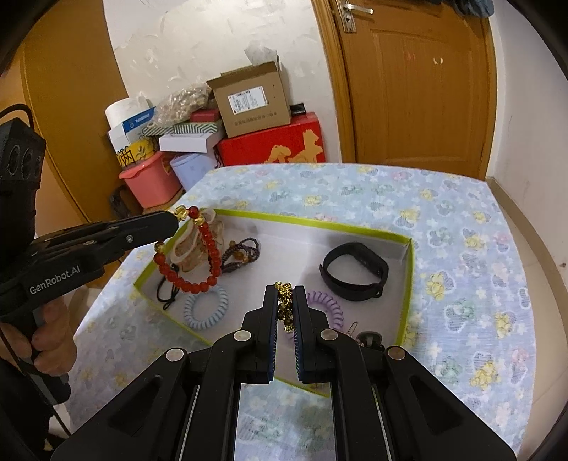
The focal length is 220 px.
**Please give distance of the black wristband at 351,271 from the table at 460,248. Use meters. Format: JSON**
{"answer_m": 0.138}

**Give me the depth of the green-edged tray at 408,283. Use meters. Format: JSON**
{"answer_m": 0.153}

**How far does the table at 460,248 lie from the point of view of this shot? Use meters. Format: JSON**
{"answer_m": 0.187}

**depth from camera for the black wristband at 351,271
Use meters. Format: JSON**
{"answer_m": 0.206}

**What is the depth value of the spot at pixel 459,309? Use meters. Format: JSON**
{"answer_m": 0.144}

**what's the real distance the spot at pixel 137,304 to the green-edged tray at 408,283
Use meters. Format: JSON**
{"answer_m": 0.314}

**Roughly how much farther back than the spot at pixel 338,174 is the spot at pixel 285,152? Use meters. Format: JSON**
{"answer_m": 0.436}

**The spot at pixel 459,309 is how far from the spot at pixel 338,174? Use meters. Format: JSON**
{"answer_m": 0.271}

